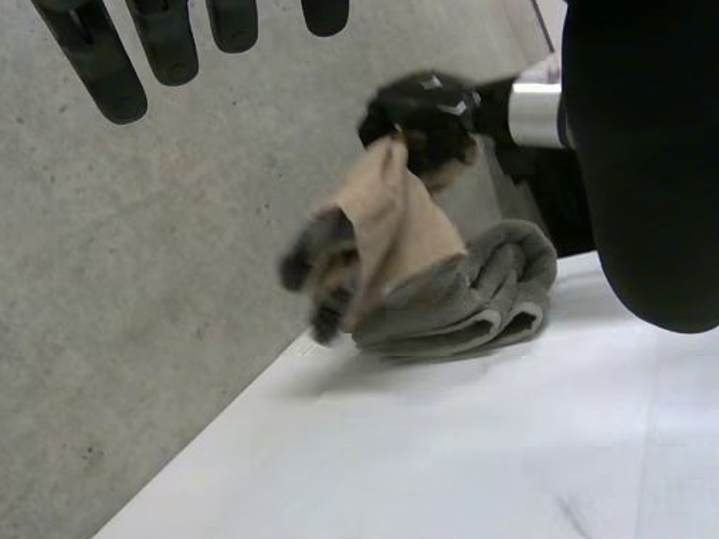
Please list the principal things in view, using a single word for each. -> Gripper, cloth, towel, wall, table
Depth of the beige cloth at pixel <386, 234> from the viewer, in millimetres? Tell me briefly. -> About 527 millimetres from the camera.
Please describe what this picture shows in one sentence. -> A black robotic hand holds a beige cloth above a white surface, with a folded grey towel behind it and a speckled grey wall to the left.
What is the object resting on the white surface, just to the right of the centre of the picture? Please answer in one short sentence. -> It is a folded grey towel.
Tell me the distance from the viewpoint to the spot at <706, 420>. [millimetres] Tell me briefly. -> Maybe 375 millimetres.
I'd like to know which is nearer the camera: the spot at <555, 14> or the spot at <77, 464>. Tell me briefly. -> the spot at <77, 464>
